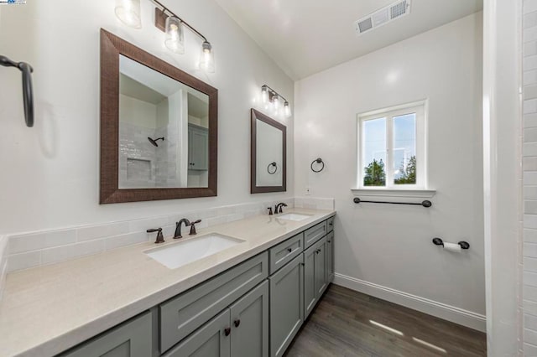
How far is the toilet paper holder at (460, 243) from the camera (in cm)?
165.9
